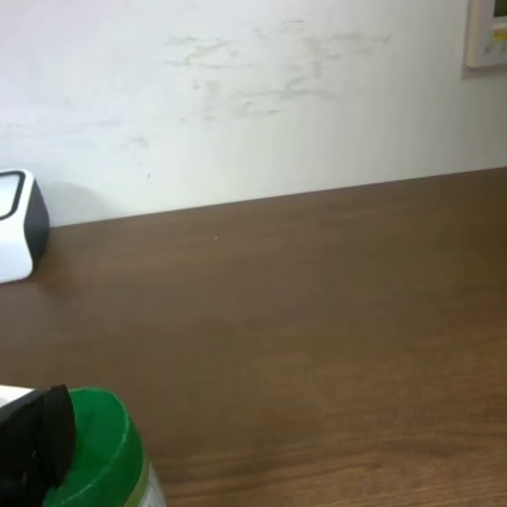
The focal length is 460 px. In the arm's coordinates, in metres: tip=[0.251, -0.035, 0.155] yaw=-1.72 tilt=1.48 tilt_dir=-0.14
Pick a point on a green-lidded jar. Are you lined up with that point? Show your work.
Green-lidded jar: at (110, 480)
Spot straight below the gripper: below the image
Error right in the image ≈ -0.083 m
Error up in the image ≈ 0.051 m
Image right, in the arm's axes = (cos(yaw), sin(yaw)) = (cos(-1.72), sin(-1.72)) = (-0.149, -0.989)
Image up, in the arm's axes = (-sin(yaw), cos(yaw)) = (0.989, -0.149)
Move = error right * image right + error up * image up = -0.083 * (-0.149, -0.989) + 0.051 * (0.989, -0.149) = (0.063, 0.074) m
Target = tip + move = (0.251, -0.035) + (0.063, 0.074) = (0.314, 0.039) m
Distance to move = sqrt(0.063^2 + 0.074^2) = 0.097 m
Lined up (within 0.02 m)? 0.097 >= 0.02, so no
